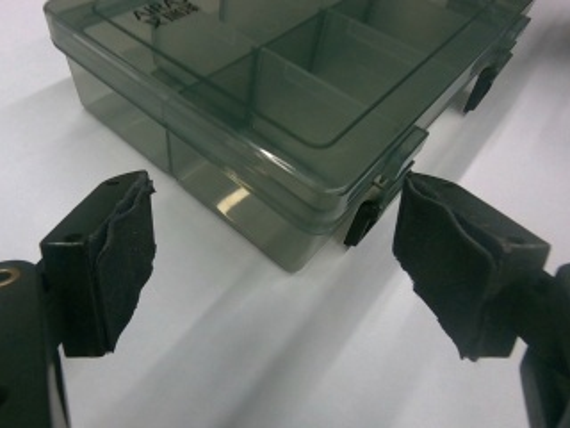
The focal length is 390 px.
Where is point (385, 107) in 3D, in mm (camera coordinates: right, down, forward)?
(34, -36, 135)

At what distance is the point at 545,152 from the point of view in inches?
8.46

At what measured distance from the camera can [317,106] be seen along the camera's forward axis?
0.134m

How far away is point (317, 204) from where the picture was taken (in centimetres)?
11.0

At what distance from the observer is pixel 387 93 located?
13.8cm

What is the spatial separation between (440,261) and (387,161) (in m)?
0.049

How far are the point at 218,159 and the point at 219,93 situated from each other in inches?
0.91

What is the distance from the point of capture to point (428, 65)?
155mm

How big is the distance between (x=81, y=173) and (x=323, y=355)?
0.118 m

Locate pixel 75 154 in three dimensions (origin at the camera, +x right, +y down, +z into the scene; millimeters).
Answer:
(-90, -26, 158)

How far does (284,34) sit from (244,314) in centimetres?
11.5

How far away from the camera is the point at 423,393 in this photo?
0.126 m

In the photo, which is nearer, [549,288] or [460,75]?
[549,288]

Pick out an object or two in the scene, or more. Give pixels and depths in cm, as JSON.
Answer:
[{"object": "box", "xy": [300, 88], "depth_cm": 14.3}, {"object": "latch", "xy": [362, 218], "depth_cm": 13.9}]

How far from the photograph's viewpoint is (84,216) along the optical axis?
0.252 feet

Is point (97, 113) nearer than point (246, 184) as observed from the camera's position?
No

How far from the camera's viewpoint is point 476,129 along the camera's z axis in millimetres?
217

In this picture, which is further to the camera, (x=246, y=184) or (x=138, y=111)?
(x=138, y=111)
